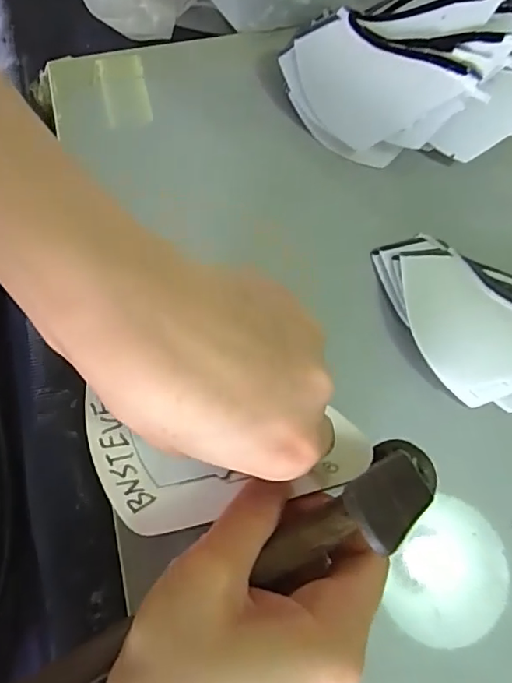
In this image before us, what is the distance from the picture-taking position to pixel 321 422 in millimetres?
180

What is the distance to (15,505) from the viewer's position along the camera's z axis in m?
0.375

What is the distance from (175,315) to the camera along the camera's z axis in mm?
165

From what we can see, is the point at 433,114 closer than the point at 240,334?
No

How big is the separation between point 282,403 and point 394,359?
0.425 feet

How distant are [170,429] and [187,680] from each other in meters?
0.074

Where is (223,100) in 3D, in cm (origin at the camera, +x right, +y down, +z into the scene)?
(-2.1, -15.3, 31.7)

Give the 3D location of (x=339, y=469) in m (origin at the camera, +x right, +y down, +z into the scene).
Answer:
(0.034, 0.053, 0.233)

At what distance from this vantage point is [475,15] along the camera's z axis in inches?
10.49

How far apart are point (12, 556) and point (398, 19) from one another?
0.414m

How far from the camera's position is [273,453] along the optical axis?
0.578ft

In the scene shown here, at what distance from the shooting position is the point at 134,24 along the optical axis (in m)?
0.313

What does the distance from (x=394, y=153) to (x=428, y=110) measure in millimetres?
30

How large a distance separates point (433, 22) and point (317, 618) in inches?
11.08

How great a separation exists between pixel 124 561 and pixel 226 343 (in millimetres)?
140

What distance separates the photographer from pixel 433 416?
0.280 metres

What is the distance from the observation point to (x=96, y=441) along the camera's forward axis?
249mm

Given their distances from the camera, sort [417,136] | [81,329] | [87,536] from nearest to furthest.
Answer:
[81,329] < [87,536] < [417,136]

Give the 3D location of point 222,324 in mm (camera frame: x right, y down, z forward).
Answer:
(-12, -6, 171)

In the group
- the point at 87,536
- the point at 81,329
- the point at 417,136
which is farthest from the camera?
the point at 417,136

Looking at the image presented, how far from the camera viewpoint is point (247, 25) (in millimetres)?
315

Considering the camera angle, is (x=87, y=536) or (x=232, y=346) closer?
(x=232, y=346)

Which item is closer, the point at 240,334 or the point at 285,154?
the point at 240,334
